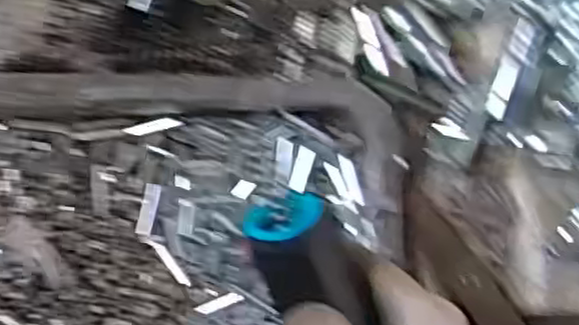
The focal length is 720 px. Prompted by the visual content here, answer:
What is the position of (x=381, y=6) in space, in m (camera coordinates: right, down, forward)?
(0.045, -0.080, 0.408)

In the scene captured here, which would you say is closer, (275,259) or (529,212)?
(275,259)

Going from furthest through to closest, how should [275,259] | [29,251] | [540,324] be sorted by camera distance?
[540,324] → [29,251] → [275,259]

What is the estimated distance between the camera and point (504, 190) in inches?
16.35

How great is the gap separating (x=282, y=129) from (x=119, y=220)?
3.81 inches

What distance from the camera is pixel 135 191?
36.6 cm

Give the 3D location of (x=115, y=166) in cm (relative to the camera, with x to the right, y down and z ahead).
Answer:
(-9.0, 0.2, 36.6)

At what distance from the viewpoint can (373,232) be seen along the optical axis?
1.250 feet

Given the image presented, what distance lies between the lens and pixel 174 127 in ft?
1.226

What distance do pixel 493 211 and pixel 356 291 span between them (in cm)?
14.5

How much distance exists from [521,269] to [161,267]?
0.620 feet

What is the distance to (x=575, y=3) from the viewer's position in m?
0.414

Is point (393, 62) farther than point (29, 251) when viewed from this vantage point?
Yes

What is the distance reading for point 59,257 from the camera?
1.178 ft

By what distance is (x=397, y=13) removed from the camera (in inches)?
16.14

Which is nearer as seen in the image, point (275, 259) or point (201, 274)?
point (275, 259)

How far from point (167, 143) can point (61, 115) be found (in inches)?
2.24

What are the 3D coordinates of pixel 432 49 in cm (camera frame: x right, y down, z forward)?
(7.2, -5.8, 41.2)

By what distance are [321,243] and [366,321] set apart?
3.9cm

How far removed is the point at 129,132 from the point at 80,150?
27 millimetres

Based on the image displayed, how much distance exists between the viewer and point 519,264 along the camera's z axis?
406mm

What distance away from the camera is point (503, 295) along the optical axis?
0.401 meters

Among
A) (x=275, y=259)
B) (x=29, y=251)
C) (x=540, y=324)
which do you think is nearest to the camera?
(x=275, y=259)
